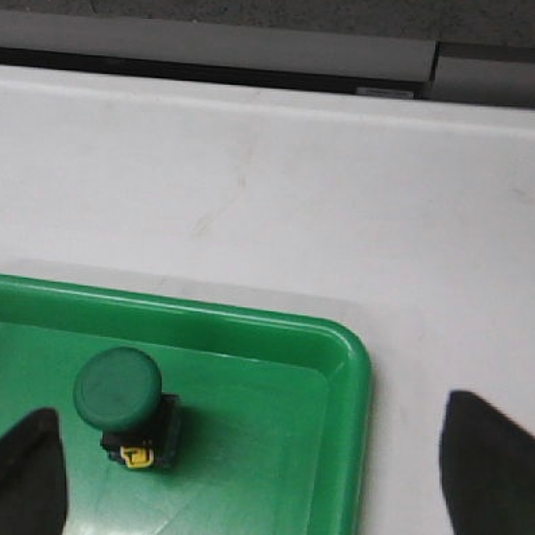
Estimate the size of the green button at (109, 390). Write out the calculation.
Real size ≈ 3.7 cm
Endpoints: (74, 390), (161, 390)
Size in pixels = 161 - 74 = 87 px
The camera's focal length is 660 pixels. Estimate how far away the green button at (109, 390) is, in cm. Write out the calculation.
Depth = focal length × real size / size in pixels = 660 × 3.7 / 87 = 28.1 cm
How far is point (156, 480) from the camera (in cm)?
34.1
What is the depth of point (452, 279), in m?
0.39
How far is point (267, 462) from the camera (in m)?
0.34
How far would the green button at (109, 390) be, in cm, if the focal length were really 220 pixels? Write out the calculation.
Depth = focal length × real size / size in pixels = 220 × 3.7 / 87 = 9.4 cm
